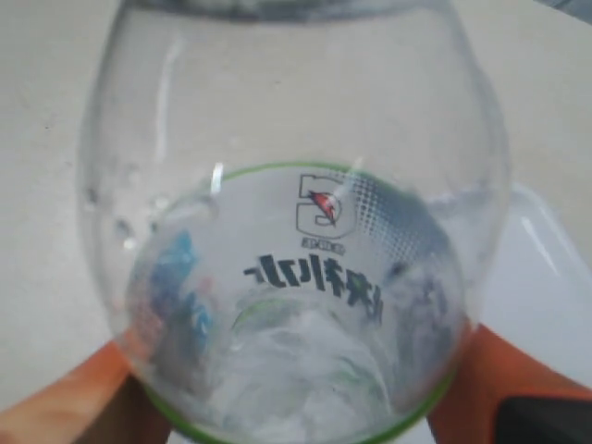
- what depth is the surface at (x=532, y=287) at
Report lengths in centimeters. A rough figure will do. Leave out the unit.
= 28
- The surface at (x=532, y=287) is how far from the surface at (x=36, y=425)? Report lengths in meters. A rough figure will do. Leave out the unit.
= 0.28
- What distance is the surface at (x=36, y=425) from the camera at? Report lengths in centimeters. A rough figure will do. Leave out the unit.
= 6
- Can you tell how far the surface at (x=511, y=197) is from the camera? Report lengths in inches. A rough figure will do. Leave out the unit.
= 12
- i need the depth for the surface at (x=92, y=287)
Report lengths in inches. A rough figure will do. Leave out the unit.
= 12
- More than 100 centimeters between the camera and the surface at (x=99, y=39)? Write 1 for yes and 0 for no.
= 0
